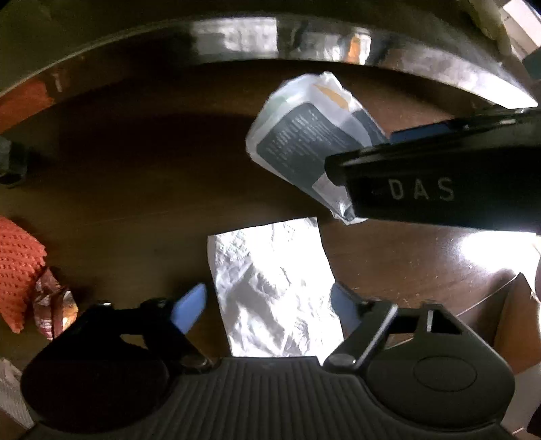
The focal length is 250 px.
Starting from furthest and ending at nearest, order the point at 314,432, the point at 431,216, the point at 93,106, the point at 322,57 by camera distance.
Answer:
the point at 93,106, the point at 322,57, the point at 431,216, the point at 314,432

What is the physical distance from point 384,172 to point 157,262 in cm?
15.5

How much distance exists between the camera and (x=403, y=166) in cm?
8.2

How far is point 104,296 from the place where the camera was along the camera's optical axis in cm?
16.1

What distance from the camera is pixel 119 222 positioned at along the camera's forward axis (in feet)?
0.547

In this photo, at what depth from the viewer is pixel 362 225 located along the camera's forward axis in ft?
0.633

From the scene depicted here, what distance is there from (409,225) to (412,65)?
13.4 centimetres

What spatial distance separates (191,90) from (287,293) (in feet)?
0.577

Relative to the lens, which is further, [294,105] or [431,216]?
[294,105]

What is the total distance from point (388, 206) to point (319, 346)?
133mm

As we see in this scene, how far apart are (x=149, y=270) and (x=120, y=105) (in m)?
0.139

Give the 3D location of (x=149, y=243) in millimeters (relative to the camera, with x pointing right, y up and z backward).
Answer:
(-85, -14, -170)

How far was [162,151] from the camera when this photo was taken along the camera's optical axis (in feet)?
0.569

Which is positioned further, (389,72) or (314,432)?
(389,72)

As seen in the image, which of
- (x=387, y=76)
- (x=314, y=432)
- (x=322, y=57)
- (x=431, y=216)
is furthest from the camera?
(x=387, y=76)

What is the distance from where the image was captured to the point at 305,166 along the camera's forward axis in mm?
156

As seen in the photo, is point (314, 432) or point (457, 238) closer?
point (314, 432)

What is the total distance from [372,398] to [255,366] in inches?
1.20

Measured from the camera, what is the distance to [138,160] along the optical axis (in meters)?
0.171

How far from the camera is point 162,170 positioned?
17.3 cm

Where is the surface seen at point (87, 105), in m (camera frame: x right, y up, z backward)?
(-0.161, 0.107, -0.166)

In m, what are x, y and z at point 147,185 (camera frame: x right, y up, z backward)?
(-0.088, 0.029, -0.171)

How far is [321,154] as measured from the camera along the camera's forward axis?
150 millimetres
